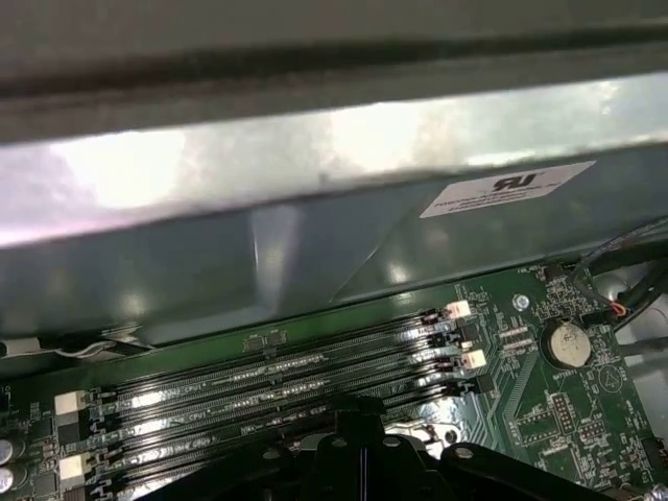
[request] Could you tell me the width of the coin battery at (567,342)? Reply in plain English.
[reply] The coin battery at (567,342): about 23 mm.
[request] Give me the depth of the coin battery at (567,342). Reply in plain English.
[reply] I'd say 188 mm.
